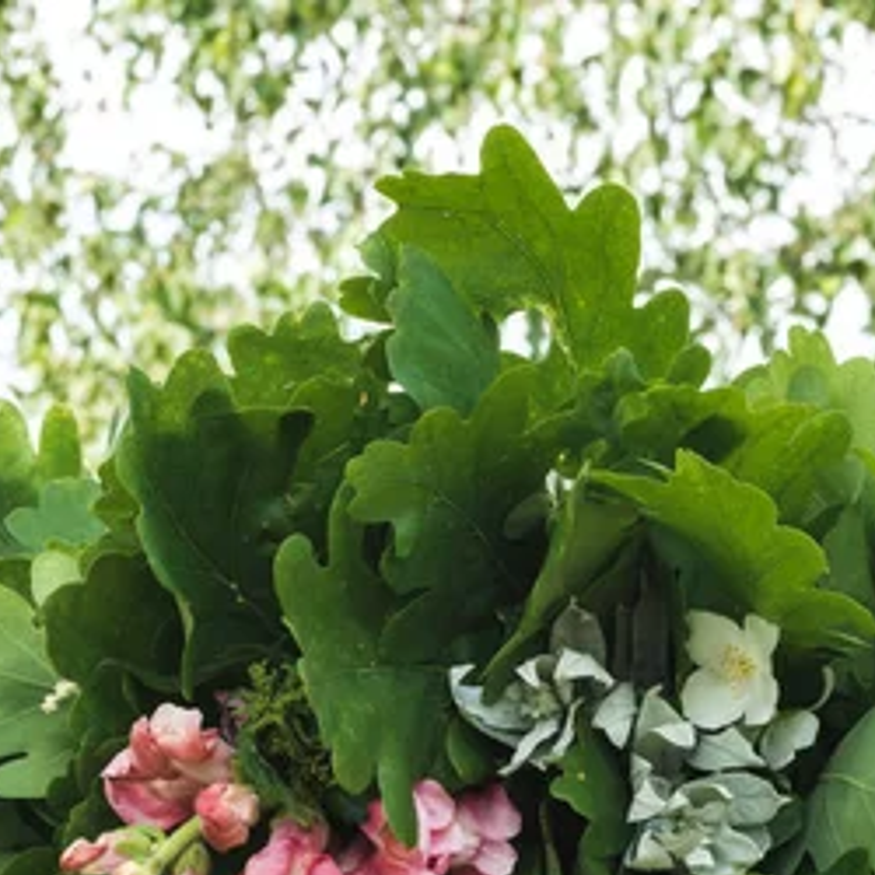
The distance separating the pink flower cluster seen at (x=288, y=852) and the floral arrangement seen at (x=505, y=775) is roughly 6 centimetres.
